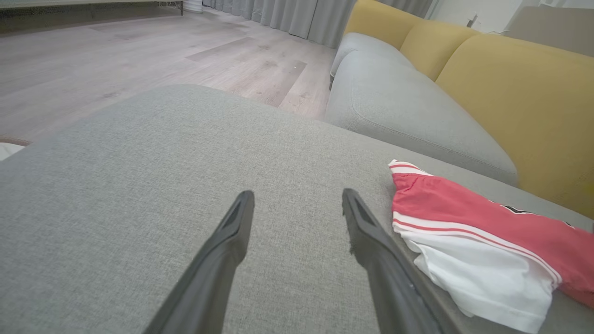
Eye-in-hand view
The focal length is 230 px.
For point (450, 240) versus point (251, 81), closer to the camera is point (450, 240).
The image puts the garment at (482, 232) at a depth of 21.5cm.
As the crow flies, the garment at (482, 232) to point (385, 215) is 9.1cm.
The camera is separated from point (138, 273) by 15.7cm.
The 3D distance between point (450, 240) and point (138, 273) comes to 26.4cm.
